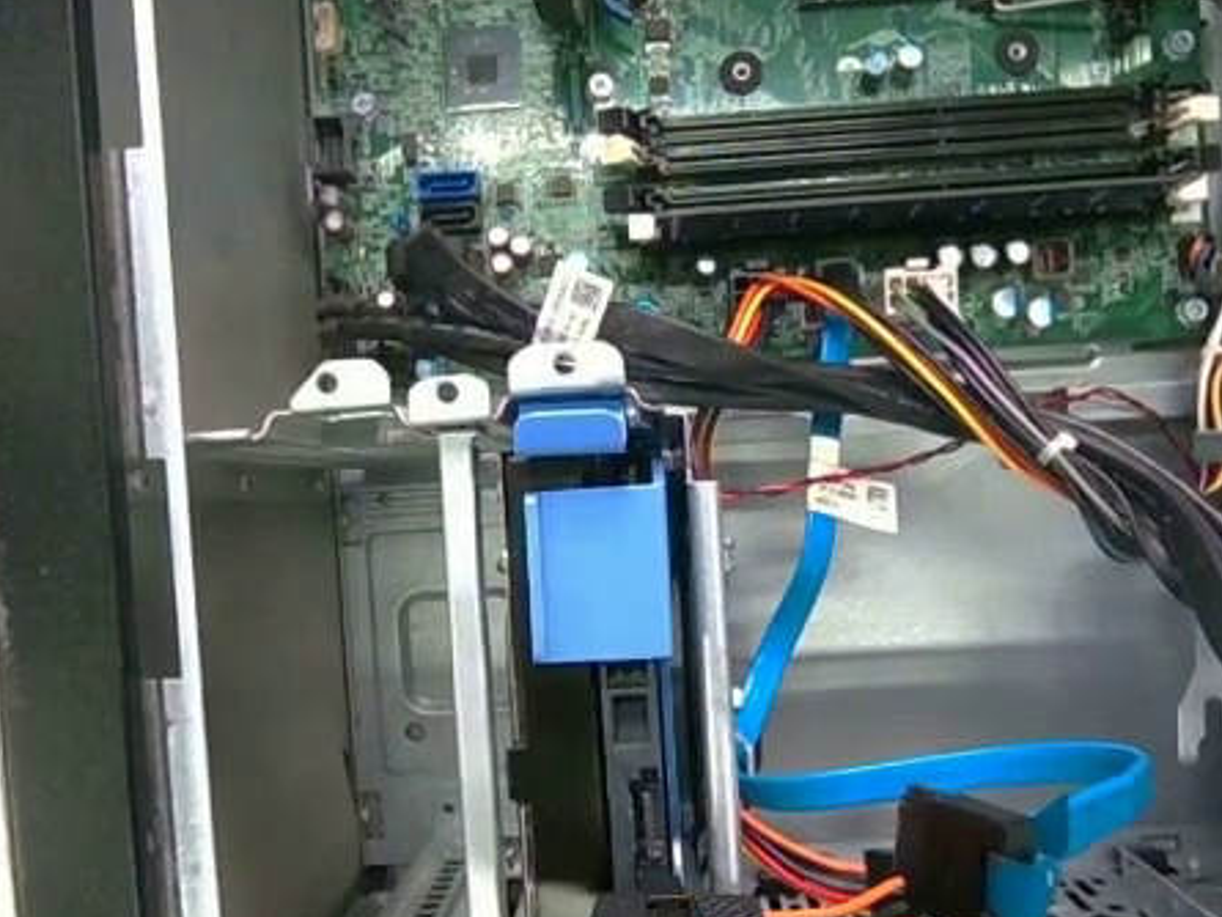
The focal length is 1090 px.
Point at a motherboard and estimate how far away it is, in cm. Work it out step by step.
Location: (676, 75)
Opposite edges: (317, 100), (1209, 100)
Span in the image = 1209 − 317 = 892 px
Actual span ≈ 23.7 cm
Distance from the camera = focal length × actual span / span in the image = 1090 × 23.7 / 892 = 29.0 cm
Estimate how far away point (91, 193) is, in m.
0.151
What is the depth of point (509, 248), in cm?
29.7
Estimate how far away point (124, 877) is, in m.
0.152
